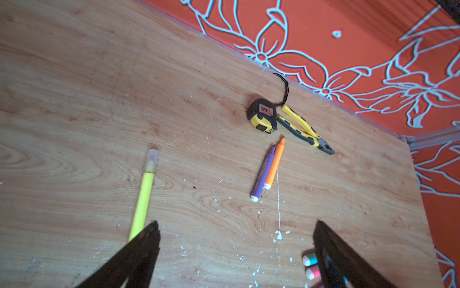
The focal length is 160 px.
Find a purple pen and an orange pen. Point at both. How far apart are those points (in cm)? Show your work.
Purple pen: pixel (256, 192), depth: about 30.6 cm
Orange pen: pixel (280, 147), depth: about 35.8 cm
Difference in the image plane: about 9.8 cm
Depth difference = 35.8 - 30.6 = 5.2 cm
Straight-line distance = sqrt(difference in the image plane^2 + depth difference^2) = sqrt(9.8^2 + 5.2^2) = 11.1 cm
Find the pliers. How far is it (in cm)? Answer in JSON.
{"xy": [309, 136], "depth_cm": 39.6}
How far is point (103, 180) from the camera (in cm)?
23.6
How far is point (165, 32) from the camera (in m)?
0.353
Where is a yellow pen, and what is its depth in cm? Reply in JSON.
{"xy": [152, 154], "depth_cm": 27.0}
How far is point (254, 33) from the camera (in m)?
0.394
